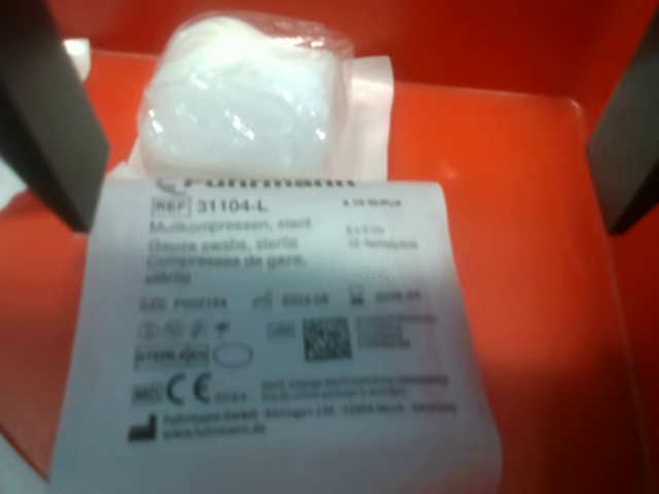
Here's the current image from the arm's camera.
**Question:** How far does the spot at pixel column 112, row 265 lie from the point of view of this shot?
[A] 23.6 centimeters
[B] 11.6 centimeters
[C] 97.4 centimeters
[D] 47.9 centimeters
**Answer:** [B] 11.6 centimeters

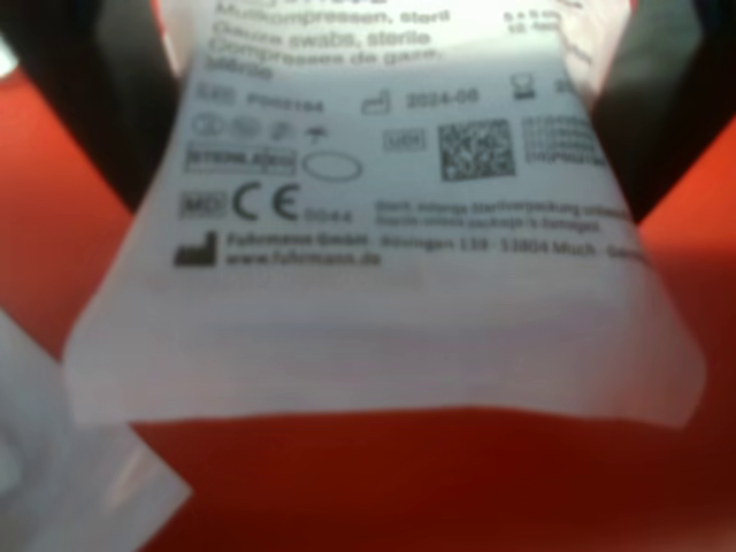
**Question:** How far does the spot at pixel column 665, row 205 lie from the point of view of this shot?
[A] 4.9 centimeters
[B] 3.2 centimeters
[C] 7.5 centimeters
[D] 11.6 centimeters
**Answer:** [D] 11.6 centimeters

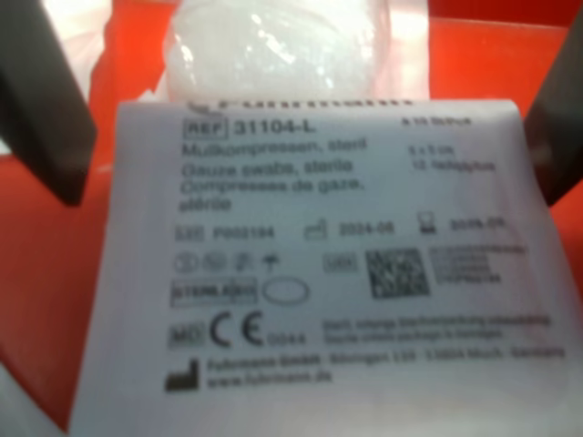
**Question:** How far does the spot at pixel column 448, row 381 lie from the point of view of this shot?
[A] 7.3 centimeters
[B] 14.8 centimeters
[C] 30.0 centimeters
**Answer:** [A] 7.3 centimeters

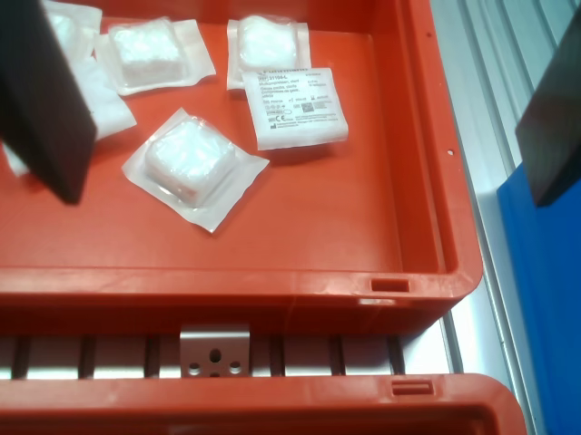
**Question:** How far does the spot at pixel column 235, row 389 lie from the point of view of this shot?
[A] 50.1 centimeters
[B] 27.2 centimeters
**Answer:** [B] 27.2 centimeters

